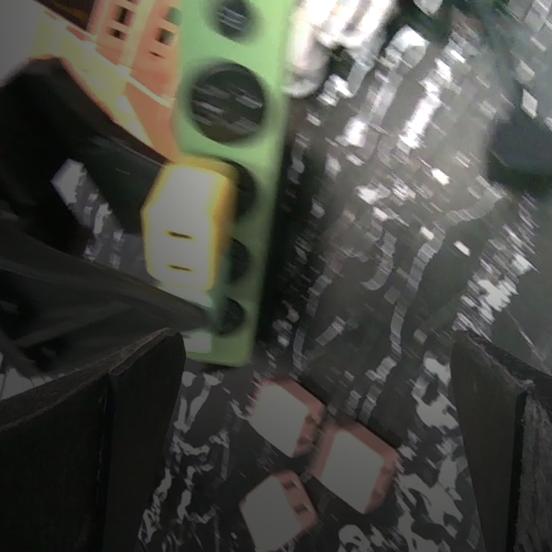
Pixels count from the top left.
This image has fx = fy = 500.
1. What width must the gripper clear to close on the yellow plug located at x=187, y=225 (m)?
Roughly 0.038 meters.
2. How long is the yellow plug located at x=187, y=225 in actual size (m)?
Roughly 0.059 meters.
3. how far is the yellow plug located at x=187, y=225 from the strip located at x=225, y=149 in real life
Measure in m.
Roughly 0.044 meters.
